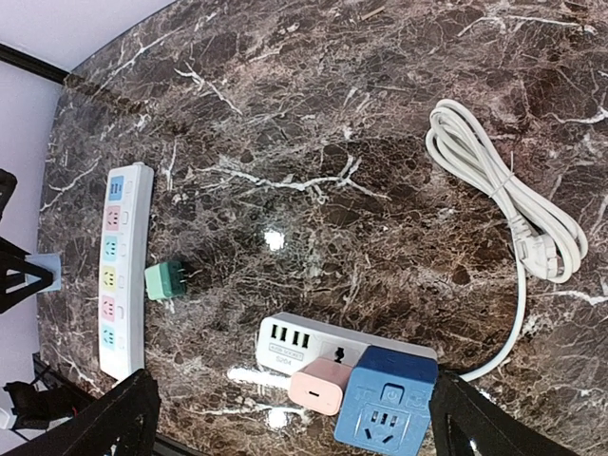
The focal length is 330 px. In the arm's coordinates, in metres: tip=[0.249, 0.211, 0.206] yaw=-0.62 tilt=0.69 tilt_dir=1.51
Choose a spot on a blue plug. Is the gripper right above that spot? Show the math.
Blue plug: at (385, 415)
Spot straight below the gripper: (387, 313)
Gap right in the image ≈ 0.013 m
Gap up in the image ≈ -0.057 m
Image right, in the arm's axes = (cos(yaw), sin(yaw)) = (cos(-0.62), sin(-0.62)) = (0.814, -0.581)
Image up, in the arm's axes = (-sin(yaw), cos(yaw)) = (0.581, 0.814)
Move = gap right × image right + gap up × image up = 0.013 × (0.814, -0.581) + (-0.057) × (0.581, 0.814) = (-0.023, -0.054) m
New position = tip + move = (0.249, 0.211) + (-0.023, -0.054) = (0.226, 0.157) m
Distance to move = √((-0.023)² + (-0.054)²) = 0.059 m
Lined up (within 0.02 m)? 0.059 ≥ 0.02, so no
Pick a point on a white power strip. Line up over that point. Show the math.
White power strip: at (129, 182)
Spot straight below the gripper: (387, 313)
Gap right in the image ≈ -0.316 m
Gap up in the image ≈ 0.149 m
Image right, in the arm's axes = (cos(yaw), sin(yaw)) = (cos(-0.62), sin(-0.62)) = (0.814, -0.581)
Image up, in the arm's axes = (-sin(yaw), cos(yaw)) = (0.581, 0.814)
Move = gap right × image right + gap up × image up = -0.316 × (0.814, -0.581) + 0.149 × (0.581, 0.814) = (-0.171, 0.305) m
New position = tip + move = (0.249, 0.211) + (-0.171, 0.305) = (0.078, 0.516) m
Distance to move = √((-0.171)² + 0.305²) = 0.350 m
Lined up already (within 0.02 m)? 0.350 ≥ 0.02, so no
